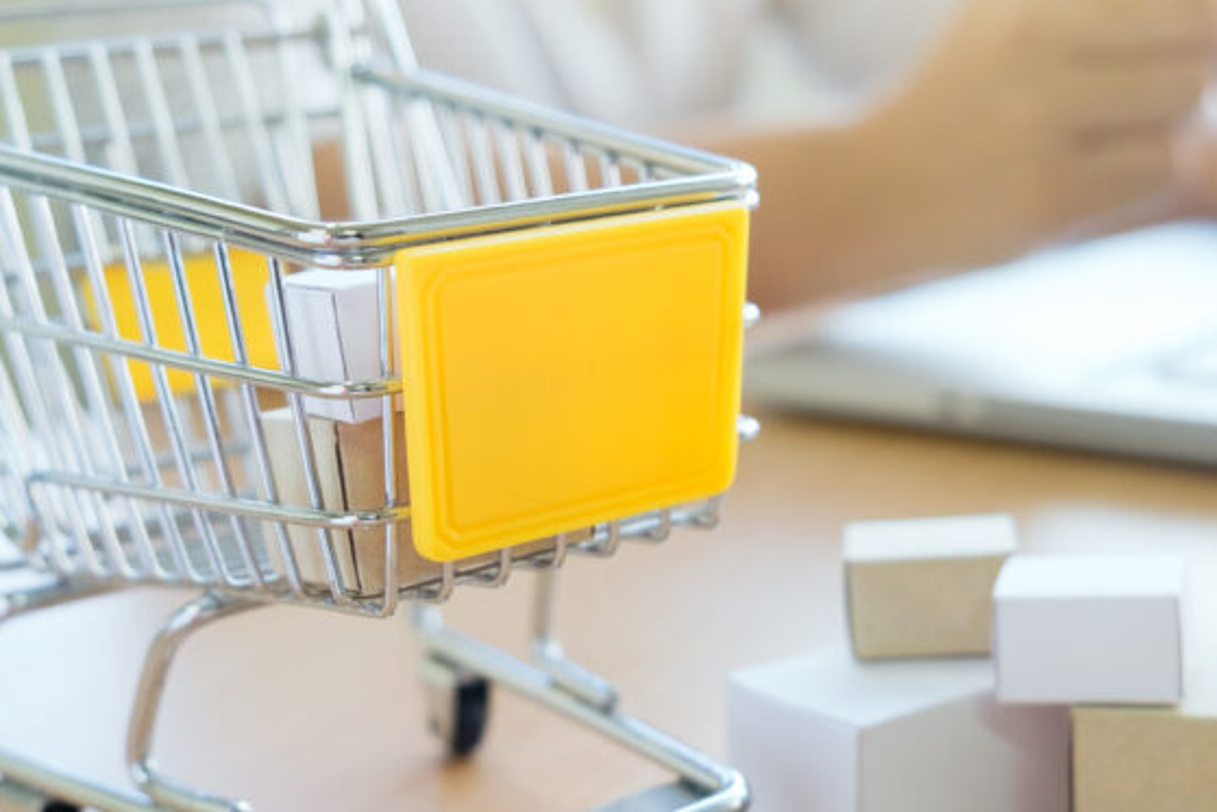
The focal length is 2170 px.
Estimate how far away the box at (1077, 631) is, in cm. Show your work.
Opposite edges: (992, 631), (1184, 631)
Physical span ≈ 2.4 cm
Span in the image = 1184 - 992 = 192 px
Depth = focal length × physical span / span in the image = 2170 × 2.4 / 192 = 27.1 cm
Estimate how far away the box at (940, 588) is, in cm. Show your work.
Opposite edges: (842, 546), (1017, 546)
Physical span ≈ 2.4 cm
Span in the image = 1017 - 842 = 175 px
Depth = focal length × physical span / span in the image = 2170 × 2.4 / 175 = 29.8 cm
